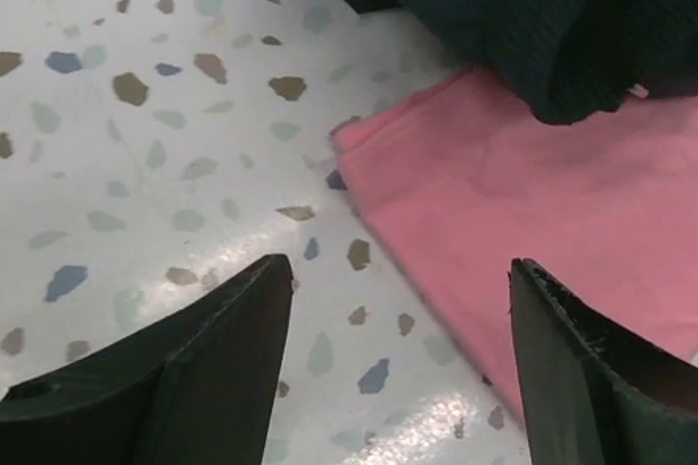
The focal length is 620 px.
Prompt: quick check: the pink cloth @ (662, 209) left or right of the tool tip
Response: right

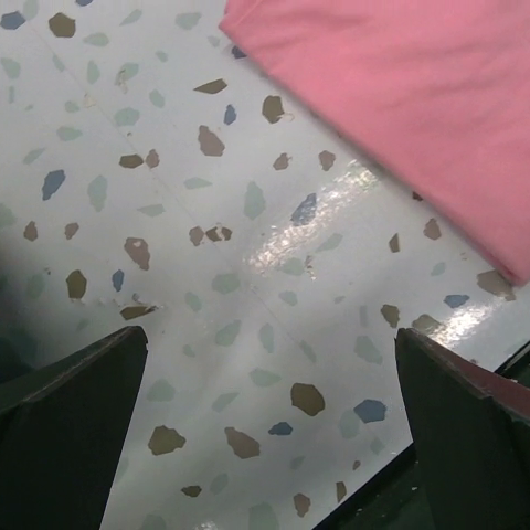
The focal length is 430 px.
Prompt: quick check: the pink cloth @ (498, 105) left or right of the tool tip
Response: right

